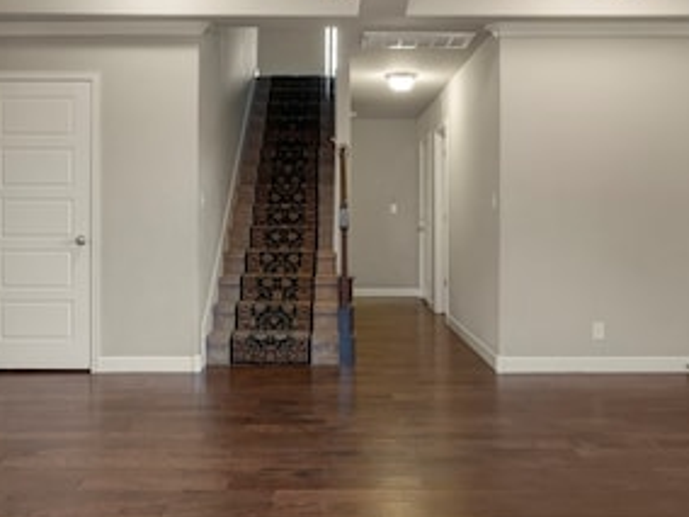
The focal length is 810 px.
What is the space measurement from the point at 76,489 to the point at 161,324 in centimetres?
241

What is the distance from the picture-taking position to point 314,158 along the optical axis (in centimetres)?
809

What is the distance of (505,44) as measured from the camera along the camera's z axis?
563cm

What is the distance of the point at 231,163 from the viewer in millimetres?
7525

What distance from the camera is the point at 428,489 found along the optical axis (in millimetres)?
3317

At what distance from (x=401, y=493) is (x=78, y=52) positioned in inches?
154

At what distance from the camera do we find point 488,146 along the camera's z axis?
6.17 meters

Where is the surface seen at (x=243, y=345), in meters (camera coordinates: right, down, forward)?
(-0.75, 0.64, 6.01)

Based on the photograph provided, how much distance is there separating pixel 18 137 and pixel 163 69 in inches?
44.2

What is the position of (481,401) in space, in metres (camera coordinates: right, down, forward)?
(0.82, 0.84, 4.87)

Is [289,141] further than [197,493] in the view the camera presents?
Yes

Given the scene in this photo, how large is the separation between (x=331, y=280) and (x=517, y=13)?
2609 mm

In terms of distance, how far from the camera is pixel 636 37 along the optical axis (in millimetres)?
5601

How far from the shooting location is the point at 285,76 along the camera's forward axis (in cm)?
967

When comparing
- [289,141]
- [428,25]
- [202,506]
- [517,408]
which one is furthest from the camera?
[289,141]

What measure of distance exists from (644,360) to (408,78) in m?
3.56

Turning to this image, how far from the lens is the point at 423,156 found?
34.0ft

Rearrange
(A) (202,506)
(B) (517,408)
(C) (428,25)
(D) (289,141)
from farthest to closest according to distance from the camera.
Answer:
(D) (289,141)
(C) (428,25)
(B) (517,408)
(A) (202,506)

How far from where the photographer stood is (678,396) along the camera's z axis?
5.03 meters

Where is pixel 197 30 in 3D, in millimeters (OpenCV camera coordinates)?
(-1010, -1575, 5451)

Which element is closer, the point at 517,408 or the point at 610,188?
the point at 517,408

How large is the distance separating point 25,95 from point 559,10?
12.1ft

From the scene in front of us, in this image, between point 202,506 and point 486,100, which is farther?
point 486,100
